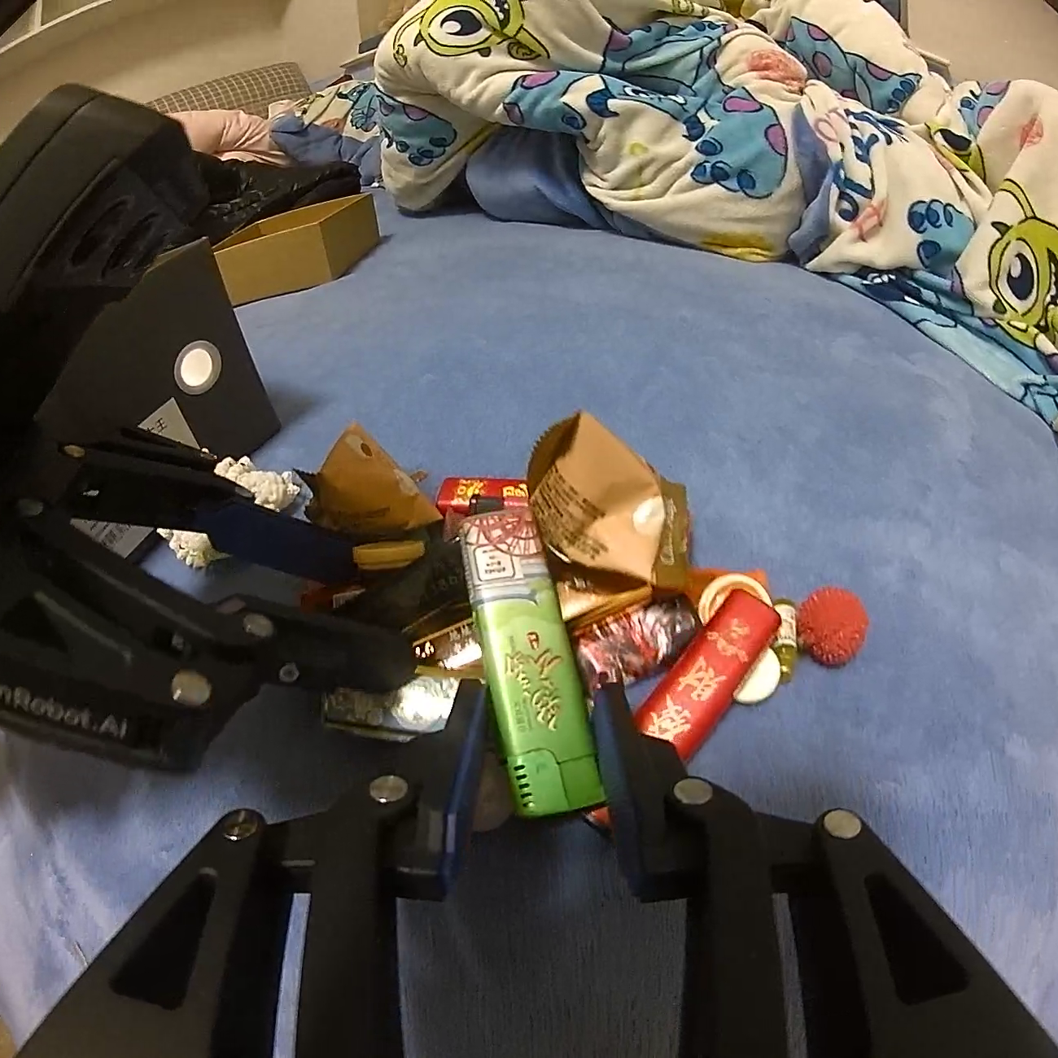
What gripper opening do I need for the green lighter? approximately 22 mm
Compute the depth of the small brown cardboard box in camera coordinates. approximately 425 mm
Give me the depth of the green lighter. approximately 118 mm
